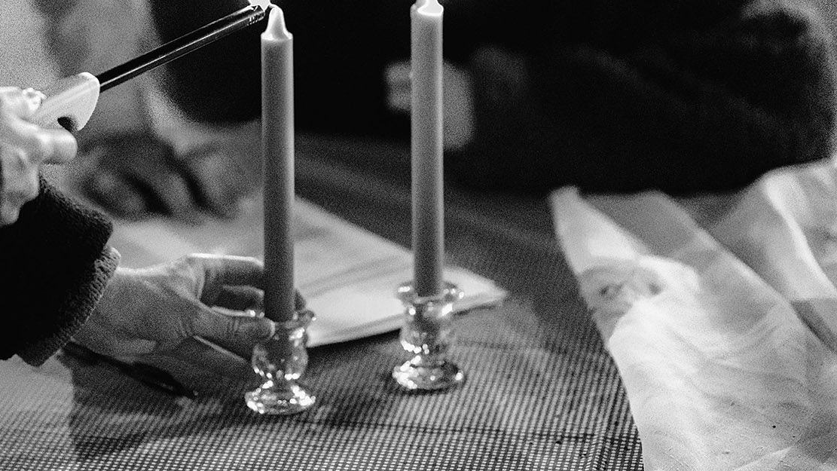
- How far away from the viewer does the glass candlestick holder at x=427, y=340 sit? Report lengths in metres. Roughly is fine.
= 1.40
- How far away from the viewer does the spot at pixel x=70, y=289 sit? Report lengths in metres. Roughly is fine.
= 1.30
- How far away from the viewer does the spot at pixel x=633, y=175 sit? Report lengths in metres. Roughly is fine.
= 1.84
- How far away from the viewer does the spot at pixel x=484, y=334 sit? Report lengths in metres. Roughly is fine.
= 1.50
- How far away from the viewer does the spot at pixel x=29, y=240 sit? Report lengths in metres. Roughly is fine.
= 1.29
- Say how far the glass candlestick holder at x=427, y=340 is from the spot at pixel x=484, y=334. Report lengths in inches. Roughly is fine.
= 4
